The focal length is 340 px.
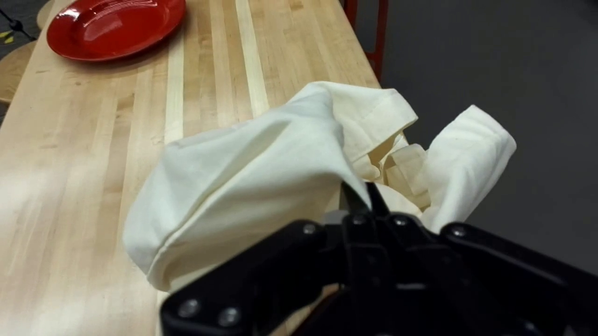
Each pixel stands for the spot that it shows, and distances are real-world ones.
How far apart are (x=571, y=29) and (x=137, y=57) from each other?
2412 millimetres

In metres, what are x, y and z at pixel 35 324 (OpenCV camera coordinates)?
(-0.282, 0.166, 0.366)

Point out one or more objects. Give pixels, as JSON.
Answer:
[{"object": "cream cloth", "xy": [262, 163]}]

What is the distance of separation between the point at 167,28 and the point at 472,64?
5.669ft

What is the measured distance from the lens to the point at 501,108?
5.494 feet

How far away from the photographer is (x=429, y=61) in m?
1.890

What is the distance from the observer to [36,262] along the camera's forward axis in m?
0.405

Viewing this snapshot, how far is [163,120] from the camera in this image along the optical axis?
531 mm

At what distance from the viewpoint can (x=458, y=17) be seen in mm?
2116

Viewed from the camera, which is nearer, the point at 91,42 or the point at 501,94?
the point at 91,42

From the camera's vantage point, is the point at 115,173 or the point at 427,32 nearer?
the point at 115,173

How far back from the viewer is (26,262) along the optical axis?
405 millimetres

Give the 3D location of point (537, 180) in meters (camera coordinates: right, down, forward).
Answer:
(0.992, 0.048, 1.436)

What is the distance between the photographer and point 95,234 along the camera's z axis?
1.387ft

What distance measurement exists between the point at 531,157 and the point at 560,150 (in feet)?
0.462

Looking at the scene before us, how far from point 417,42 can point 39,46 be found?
1.847 m

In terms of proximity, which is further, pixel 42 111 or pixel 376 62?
pixel 376 62

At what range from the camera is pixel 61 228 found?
1.409 feet
